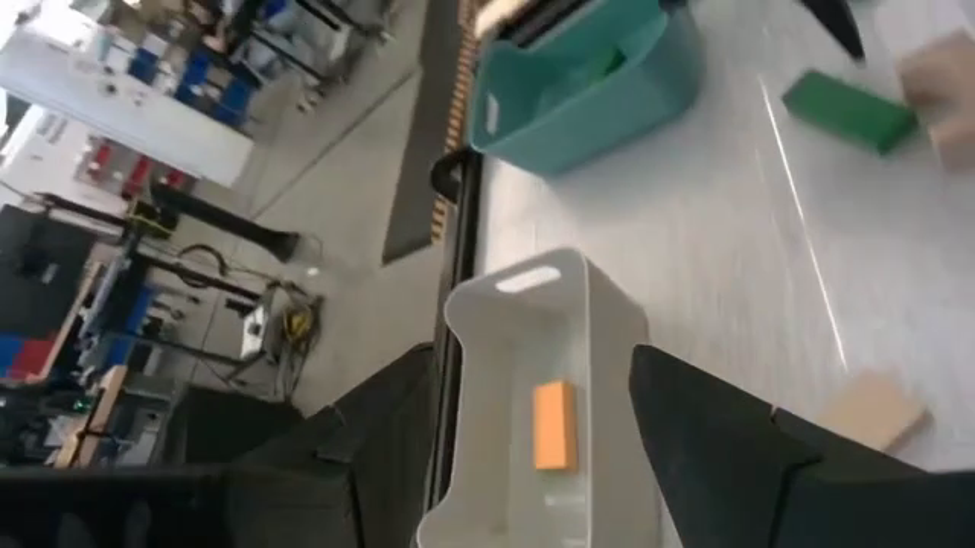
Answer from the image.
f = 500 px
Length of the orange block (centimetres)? 6.4 cm
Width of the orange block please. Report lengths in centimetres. 3.3 cm
